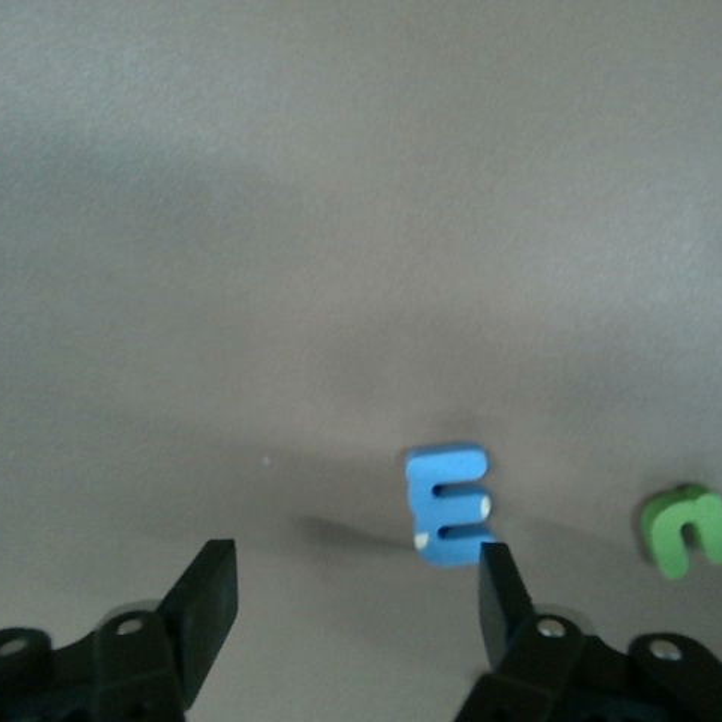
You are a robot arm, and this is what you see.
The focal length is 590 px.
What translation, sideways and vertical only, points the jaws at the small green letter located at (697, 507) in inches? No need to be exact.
Adjust 4 in right and 1 in up.

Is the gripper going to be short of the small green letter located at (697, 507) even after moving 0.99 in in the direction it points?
nope

